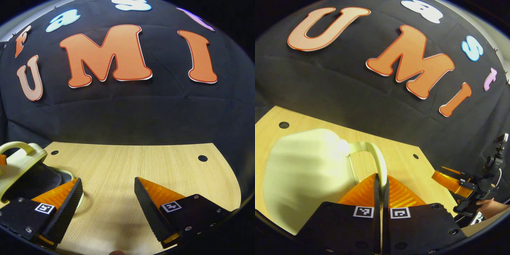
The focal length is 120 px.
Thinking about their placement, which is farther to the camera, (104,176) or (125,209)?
(104,176)

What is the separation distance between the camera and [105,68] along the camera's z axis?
393mm

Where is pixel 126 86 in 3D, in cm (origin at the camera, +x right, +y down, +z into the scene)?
(0.3, -18.6, 42.9)

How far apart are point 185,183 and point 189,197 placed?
368 millimetres

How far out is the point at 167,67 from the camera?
364 millimetres

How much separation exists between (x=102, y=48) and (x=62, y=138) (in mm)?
639

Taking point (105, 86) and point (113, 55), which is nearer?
point (113, 55)

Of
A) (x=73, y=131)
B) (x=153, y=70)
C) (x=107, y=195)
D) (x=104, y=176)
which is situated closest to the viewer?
(x=107, y=195)

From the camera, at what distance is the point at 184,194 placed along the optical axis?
305 mm

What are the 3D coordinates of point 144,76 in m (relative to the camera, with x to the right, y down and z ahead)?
(0.072, -0.216, 0.396)

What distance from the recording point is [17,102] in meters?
0.51

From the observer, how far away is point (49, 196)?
2.91 inches

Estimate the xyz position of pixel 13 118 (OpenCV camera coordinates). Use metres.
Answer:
(-0.937, -0.099, 0.595)

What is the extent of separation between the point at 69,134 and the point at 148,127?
460 mm

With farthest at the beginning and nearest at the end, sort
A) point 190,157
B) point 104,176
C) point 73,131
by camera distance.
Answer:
point 73,131 > point 190,157 > point 104,176

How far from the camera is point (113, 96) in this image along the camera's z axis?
1.521ft

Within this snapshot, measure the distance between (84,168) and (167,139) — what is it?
44.3 centimetres

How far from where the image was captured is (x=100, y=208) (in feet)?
0.92

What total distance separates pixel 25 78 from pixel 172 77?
2.598ft

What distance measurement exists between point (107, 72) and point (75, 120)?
0.33 metres

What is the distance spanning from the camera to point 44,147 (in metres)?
0.69

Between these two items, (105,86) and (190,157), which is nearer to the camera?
(105,86)

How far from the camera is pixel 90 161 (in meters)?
0.53
